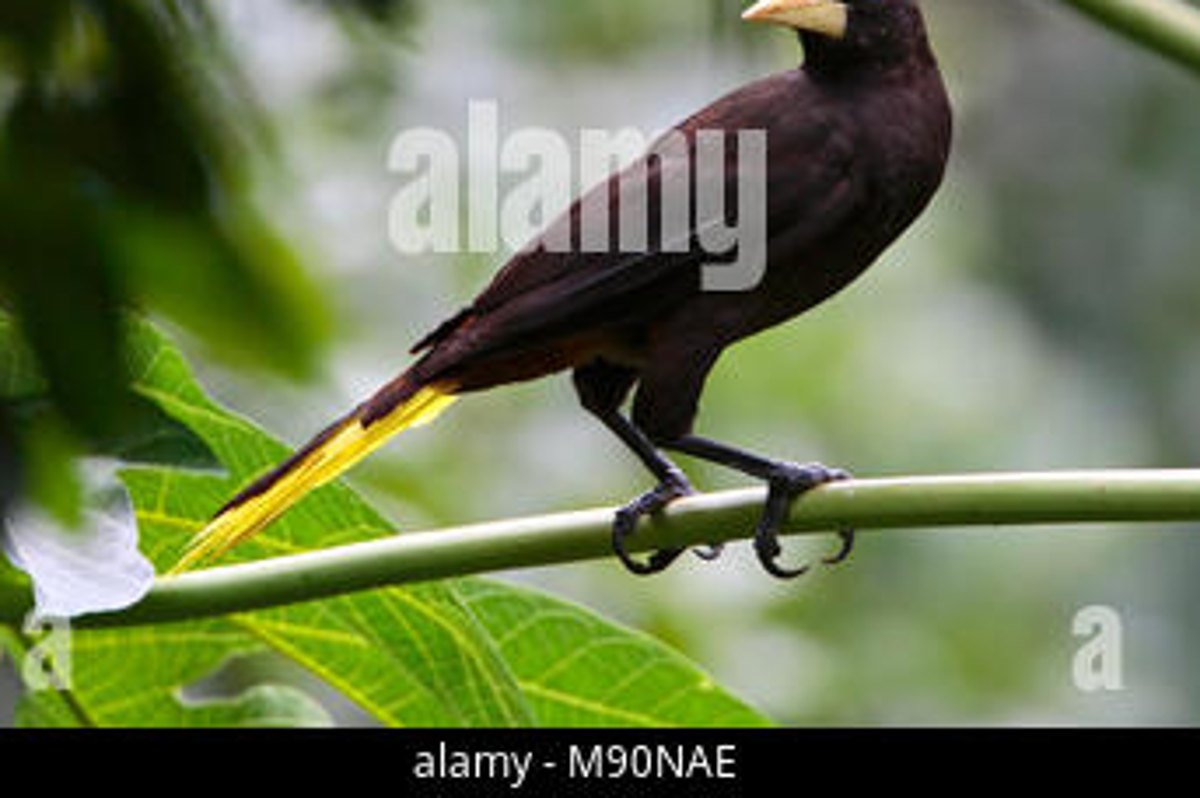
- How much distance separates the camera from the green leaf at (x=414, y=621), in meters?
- Around 1.455 m
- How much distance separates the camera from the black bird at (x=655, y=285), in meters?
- Around 1.437 m
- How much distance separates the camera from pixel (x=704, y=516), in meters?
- Around 1.358 m
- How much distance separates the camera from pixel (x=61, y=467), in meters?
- Around 0.911 m
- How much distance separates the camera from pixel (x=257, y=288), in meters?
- Around 0.886 m
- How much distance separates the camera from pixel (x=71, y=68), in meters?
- Around 0.855 m
